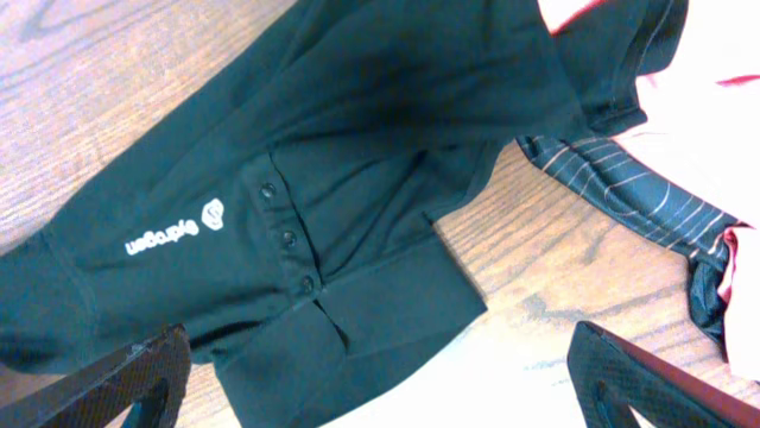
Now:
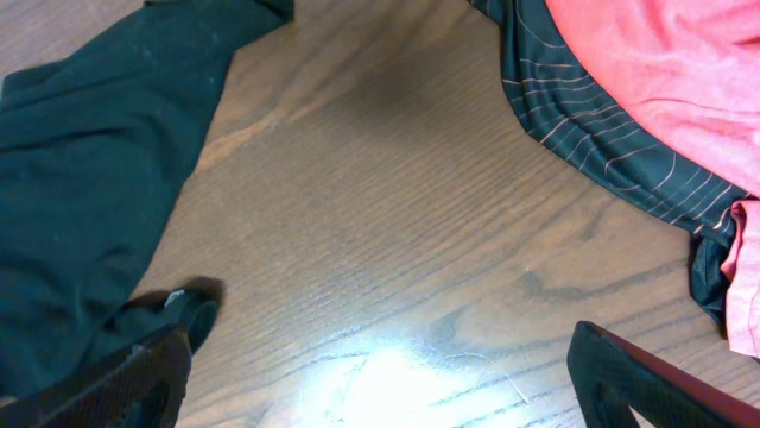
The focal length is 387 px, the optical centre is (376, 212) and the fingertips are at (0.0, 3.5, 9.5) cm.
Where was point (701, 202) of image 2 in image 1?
[695, 228]
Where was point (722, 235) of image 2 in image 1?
[717, 260]
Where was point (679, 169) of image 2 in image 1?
[673, 196]
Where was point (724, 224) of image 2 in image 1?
[718, 249]
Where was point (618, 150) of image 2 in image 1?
[615, 177]
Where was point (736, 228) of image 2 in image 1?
[729, 253]
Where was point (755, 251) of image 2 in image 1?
[748, 275]
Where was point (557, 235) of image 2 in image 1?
[559, 259]
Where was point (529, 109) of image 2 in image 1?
[531, 139]
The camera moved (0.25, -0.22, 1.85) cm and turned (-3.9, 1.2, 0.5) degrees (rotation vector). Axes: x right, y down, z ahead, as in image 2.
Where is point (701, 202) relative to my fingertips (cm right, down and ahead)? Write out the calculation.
In image 1: (695, 228)
Lens distortion: small
With the camera's turn undone = (695, 228) rotated by (3.9, -1.2, -0.5) degrees = (682, 199)
Disparity in x = 682 - 701 = -19 px
Pixels from centre = 682 - 376 = 306 px
Depth = (focal length * move right - pixels from centre * move ahead) / disparity = (387 * 0.25 - 306 * 1.85) / (-19) = (96.75 - 566.1) / (-19) = -469.35 / (-19) = 24.7 cm
Right of the camera ≈ 21.0 cm
Down from the camera ≈ -0.6 cm
From the fingertips = (right, down, depth) - fingertips = (21.0, -0.6, 24.7) - (0.0, 3.5, 9.5) = (21.0, -4.1, 15.2) cm
Between the fingers? no
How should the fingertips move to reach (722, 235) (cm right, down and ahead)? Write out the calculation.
In image 1: (717, 260)
Lens distortion: small
With the camera's turn undone = (717, 260) rotated by (3.9, -1.2, -0.5) degrees = (701, 230)
Disparity in x = 701 - 722 = -21 px
Pixels from centre = 701 - 376 = 325 px
Depth = (focal length * move right - pixels from centre * move ahead) / disparity = (387 * 0.25 - 325 * 1.85) / (-21) = (96.75 - 601.25) / (-21) = -504.5 / (-21) = 24.0 cm
Right of the camera ≈ 21.8 cm
Down from the camera ≈ 1.5 cm
From the fingertips = (right, down, depth) - fingertips = (21.8, 1.5, 24.0) - (0.0, 3.5, 9.5) = (21.8, -2.0, 14.5) cm
Between the fingers? no
